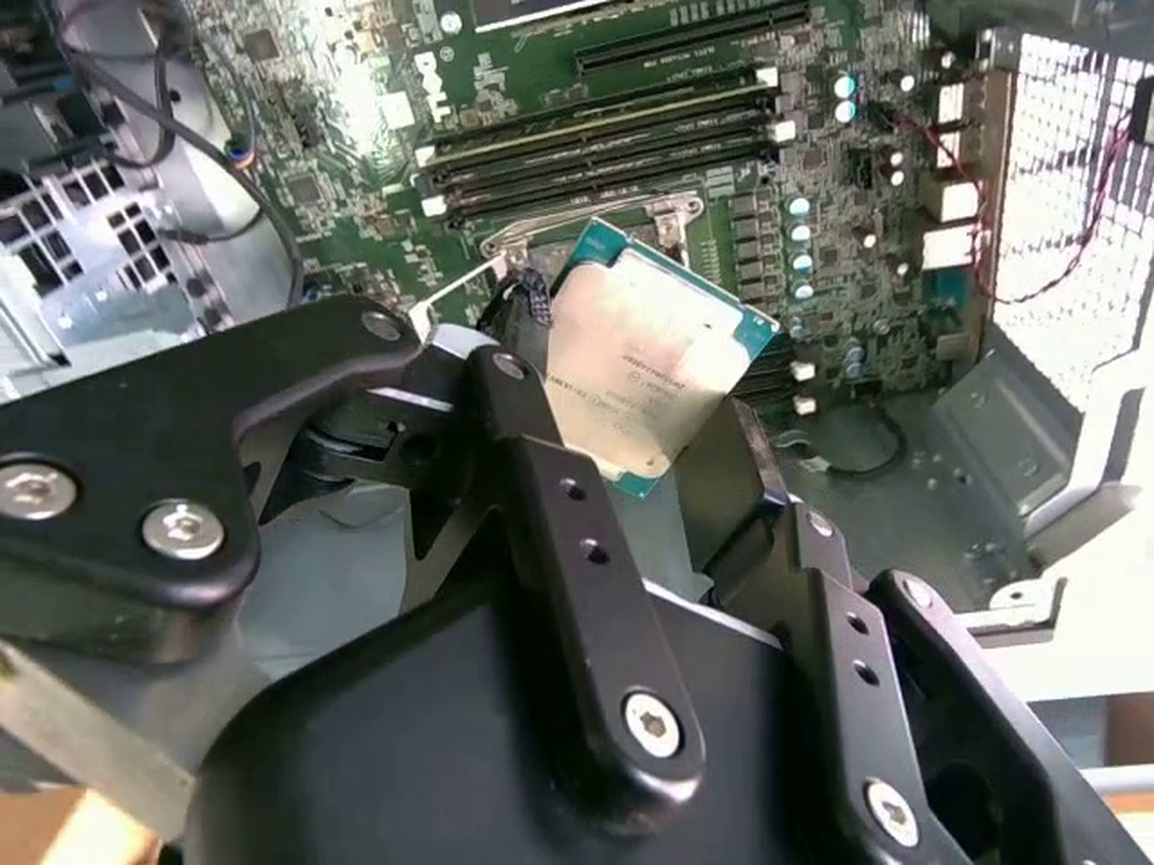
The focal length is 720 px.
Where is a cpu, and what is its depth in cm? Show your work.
Position in the image: (659, 361)
Edges: (552, 316), (711, 408)
Apparent span = sqrt((711 - 552)**2 + (408 - 316)**2) = 184 px
True span ~ 4.1 cm
Depth = focal length * true span / apparent span = 720 * 4.1 / 184 = 16.0 cm
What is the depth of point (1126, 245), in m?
0.195
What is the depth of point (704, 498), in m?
0.151
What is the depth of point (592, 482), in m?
0.094
